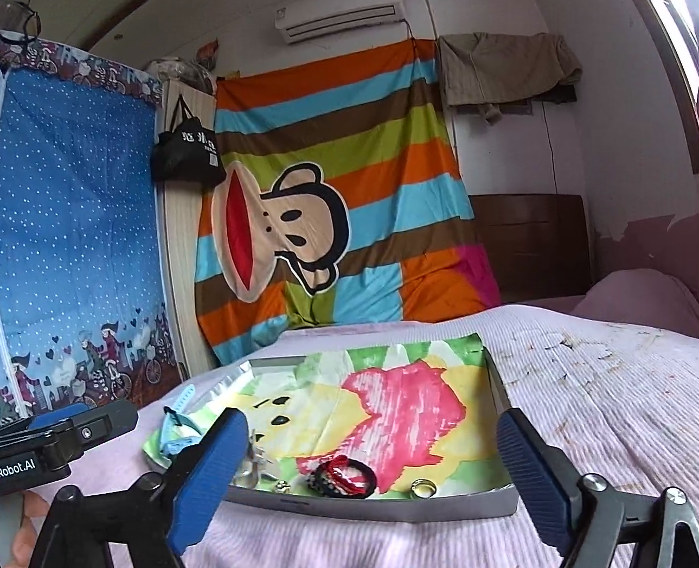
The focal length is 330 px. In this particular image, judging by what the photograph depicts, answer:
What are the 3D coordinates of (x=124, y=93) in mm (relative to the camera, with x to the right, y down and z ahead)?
(-879, -771, 921)

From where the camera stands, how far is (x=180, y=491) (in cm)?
6.2

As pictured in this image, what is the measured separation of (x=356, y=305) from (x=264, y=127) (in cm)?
108.5

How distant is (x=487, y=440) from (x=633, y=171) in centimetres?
134.0

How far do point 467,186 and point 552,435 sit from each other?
1.506 meters

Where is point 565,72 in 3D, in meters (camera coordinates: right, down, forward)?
(1.046, -1.112, 1.157)

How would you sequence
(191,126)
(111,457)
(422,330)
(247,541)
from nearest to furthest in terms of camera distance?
(247,541) < (111,457) < (422,330) < (191,126)

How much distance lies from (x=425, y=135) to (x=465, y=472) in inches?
60.83

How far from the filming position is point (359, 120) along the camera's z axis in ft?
5.120

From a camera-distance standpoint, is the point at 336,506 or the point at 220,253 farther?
the point at 220,253

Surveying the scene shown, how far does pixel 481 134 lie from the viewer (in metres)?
1.499

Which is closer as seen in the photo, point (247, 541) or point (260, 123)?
point (247, 541)

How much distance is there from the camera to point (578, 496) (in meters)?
0.052

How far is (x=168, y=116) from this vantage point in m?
1.210

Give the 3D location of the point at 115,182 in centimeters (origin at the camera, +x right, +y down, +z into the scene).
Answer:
(-81.7, -37.9, 91.5)

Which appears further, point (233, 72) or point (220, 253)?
point (233, 72)

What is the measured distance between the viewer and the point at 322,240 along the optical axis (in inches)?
59.43

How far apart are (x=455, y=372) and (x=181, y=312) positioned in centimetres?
127.9

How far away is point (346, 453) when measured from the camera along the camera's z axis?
0.912 ft

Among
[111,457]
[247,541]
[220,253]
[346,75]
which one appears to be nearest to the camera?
[247,541]

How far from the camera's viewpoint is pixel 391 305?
1.238 metres

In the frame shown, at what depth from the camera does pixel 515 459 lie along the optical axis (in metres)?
0.083

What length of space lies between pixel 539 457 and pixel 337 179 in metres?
1.601
